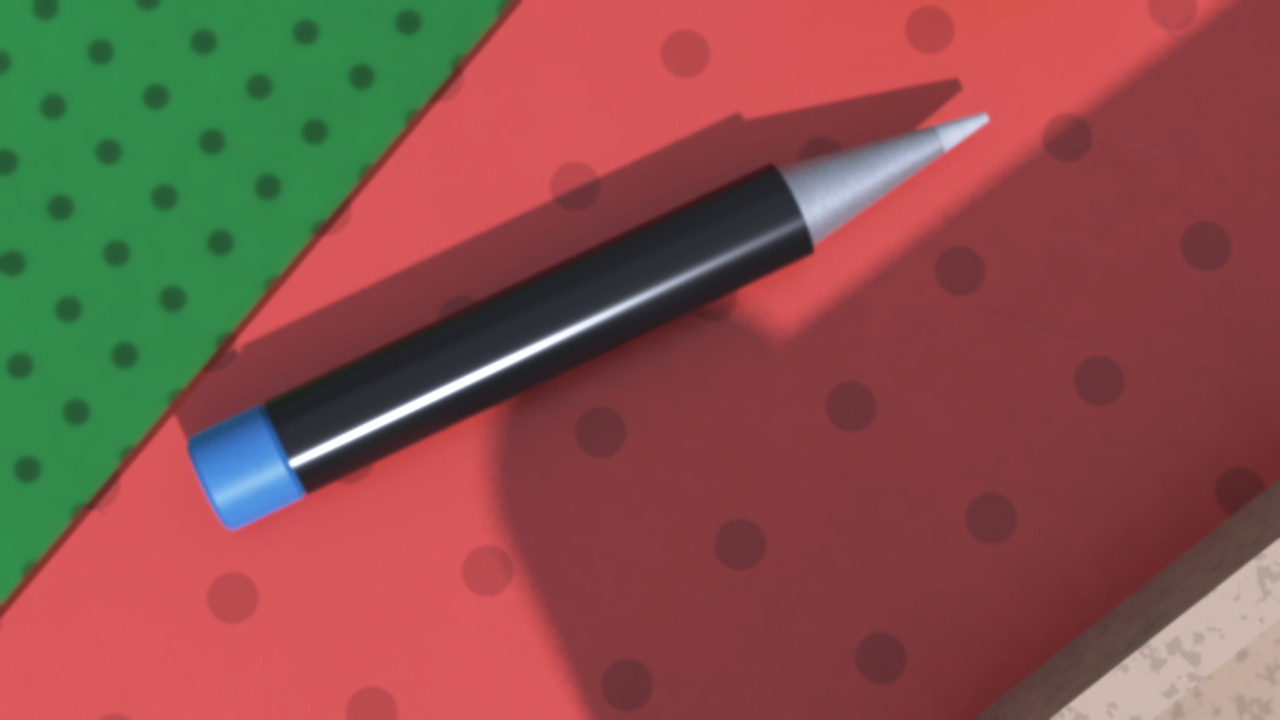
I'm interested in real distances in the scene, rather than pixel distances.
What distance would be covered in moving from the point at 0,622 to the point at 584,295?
0.11 meters

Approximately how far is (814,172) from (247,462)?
0.341 feet

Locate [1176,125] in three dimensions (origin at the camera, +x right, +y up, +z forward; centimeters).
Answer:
(9.2, 4.0, 44.6)

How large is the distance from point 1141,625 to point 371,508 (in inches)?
5.11

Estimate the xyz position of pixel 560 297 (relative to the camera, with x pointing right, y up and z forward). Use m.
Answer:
(-0.013, 0.010, 0.422)

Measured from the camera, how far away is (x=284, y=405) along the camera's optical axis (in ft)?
1.38

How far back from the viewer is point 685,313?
0.43 metres

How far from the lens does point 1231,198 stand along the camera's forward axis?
444mm

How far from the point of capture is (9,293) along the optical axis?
1.14 m

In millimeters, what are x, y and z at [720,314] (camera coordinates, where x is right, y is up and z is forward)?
(14, 8, 439)

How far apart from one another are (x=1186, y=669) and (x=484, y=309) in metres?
0.13

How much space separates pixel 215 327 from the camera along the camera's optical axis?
44.76 inches

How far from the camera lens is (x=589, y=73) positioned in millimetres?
445

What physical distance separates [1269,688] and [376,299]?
0.531 feet

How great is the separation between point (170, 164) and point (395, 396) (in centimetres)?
75.3

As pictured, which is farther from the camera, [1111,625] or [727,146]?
[727,146]

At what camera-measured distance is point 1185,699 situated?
0.43 m

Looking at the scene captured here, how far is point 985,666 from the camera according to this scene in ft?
1.42

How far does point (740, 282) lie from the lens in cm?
42.8
